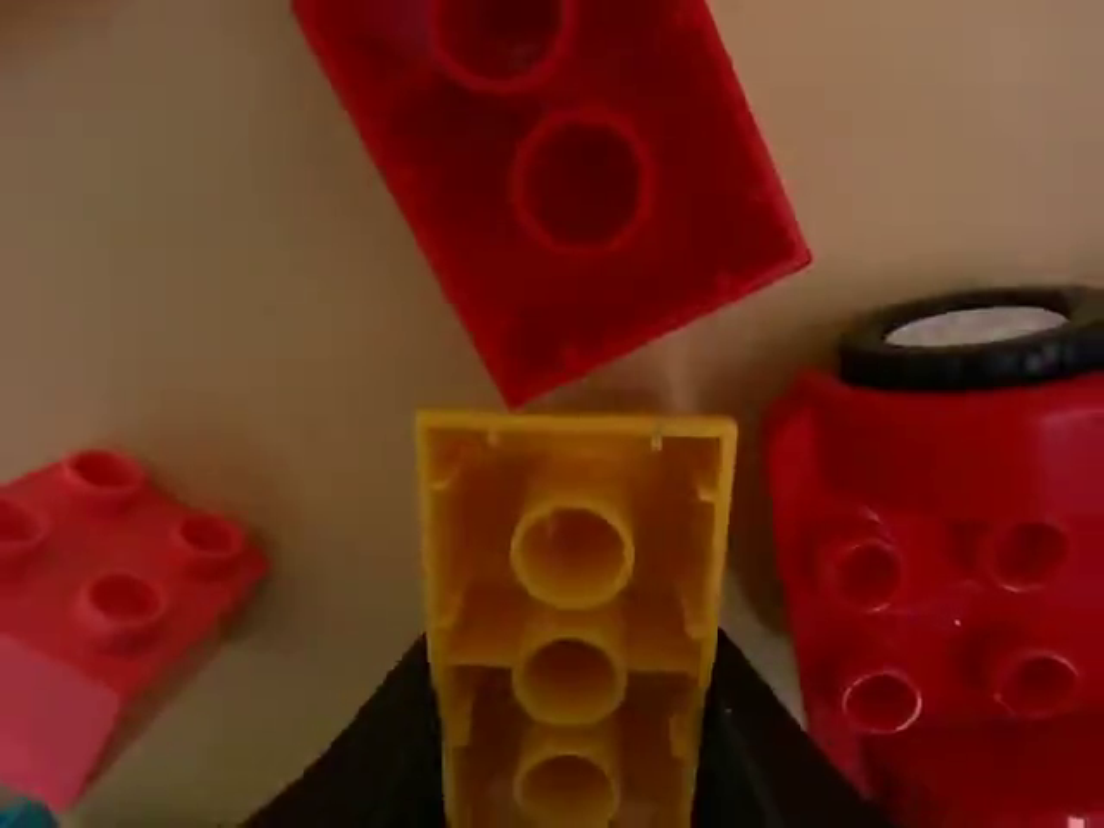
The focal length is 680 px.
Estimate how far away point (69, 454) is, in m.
0.094
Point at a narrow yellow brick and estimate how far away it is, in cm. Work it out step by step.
Position in the image: (570, 552)
Edge pixels: (426, 620), (718, 620)
Span in the image = 718 - 426 = 292 px
Physical span ~ 3.1 cm
Depth = focal length * physical span / span in the image = 680 * 3.1 / 292 = 7.2 cm
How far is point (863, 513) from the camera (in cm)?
7.1
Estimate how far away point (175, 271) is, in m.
0.089
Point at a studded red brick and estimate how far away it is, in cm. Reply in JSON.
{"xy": [130, 578], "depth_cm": 7.9}
